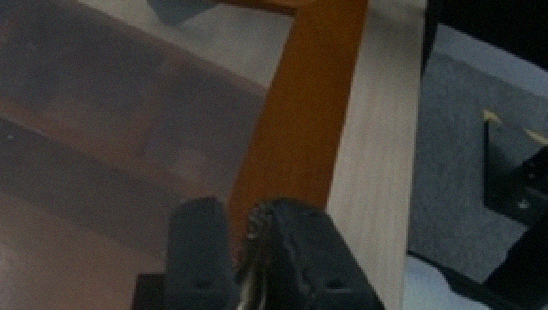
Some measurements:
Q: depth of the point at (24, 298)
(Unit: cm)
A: 13.2 centimeters
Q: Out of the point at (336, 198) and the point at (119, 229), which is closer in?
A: the point at (119, 229)
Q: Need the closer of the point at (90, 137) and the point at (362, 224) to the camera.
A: the point at (90, 137)
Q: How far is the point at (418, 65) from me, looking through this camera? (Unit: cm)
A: 40.4 centimeters
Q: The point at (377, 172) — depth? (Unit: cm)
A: 32.5 centimeters
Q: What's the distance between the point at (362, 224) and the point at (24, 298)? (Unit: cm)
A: 19.8 centimeters
